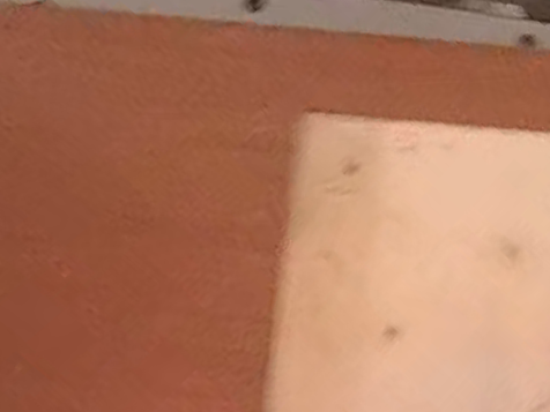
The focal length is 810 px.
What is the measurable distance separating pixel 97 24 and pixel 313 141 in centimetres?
15.3

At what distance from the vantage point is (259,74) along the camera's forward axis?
492mm

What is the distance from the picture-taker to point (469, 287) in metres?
0.468

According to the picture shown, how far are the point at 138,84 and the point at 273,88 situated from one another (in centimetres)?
8.3

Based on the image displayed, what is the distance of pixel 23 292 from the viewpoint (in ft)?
1.677

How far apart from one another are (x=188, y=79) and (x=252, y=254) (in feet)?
0.372

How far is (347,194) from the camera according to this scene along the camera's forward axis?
48.4 centimetres

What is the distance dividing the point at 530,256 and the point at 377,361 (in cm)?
10.9

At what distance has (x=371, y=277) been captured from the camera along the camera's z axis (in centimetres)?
47.8

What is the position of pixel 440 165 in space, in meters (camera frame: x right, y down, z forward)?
(0.100, -0.024, 0.483)

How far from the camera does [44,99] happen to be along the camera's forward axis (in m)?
0.516

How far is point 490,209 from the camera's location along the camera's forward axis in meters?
0.475

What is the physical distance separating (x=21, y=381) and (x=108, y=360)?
0.052m

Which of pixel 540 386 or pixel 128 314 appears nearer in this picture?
pixel 540 386

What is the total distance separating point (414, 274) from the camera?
0.475 metres

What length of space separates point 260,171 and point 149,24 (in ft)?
0.378

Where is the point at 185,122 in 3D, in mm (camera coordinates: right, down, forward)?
(-52, -50, 502)

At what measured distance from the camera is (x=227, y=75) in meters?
0.497

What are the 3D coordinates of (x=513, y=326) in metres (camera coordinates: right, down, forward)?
(0.138, 0.070, 0.459)
